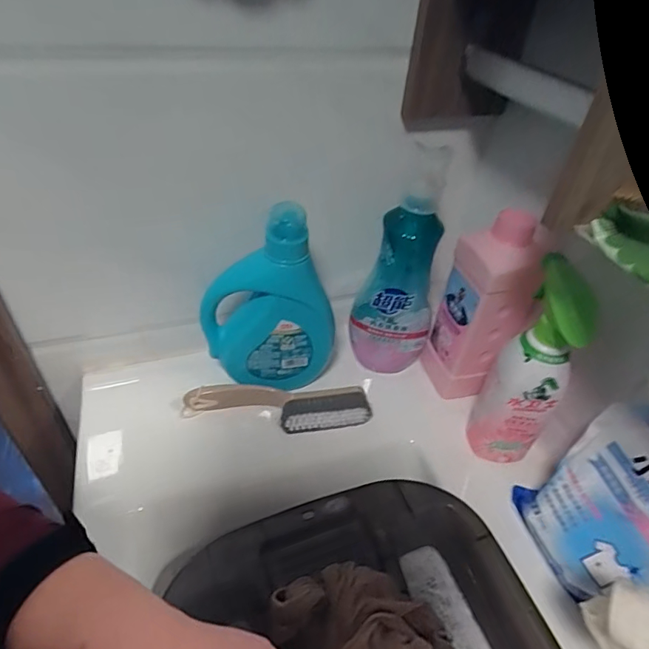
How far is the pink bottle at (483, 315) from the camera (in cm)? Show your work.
Opposite edges: (514, 208), (453, 398)
Real span across the view ≈ 23.4 cm
Apparent span = √((514 − 453)² + (398 − 208)²) = 200 px
Focal length ≈ 460 px
Depth = focal length × real span / apparent span = 460 × 23.4 / 200 = 53.8 cm
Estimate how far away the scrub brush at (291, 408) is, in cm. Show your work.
Opposite edges: (182, 406), (372, 410)
Real span across the view ≈ 22.2 cm
Apparent span = √((372 − 182)² + (410 − 406)²) = 190 px
Depth = focal length × real span / apparent span = 460 × 22.2 / 190 = 53.7 cm
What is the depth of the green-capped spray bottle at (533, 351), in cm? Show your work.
Opposite edges: (580, 273), (489, 461)
Real span across the view ≈ 21.5 cm
Apparent span = √((580 − 489)² + (461 − 273)²) = 209 px
Depth = focal length × real span / apparent span = 460 × 21.5 / 209 = 47.3 cm
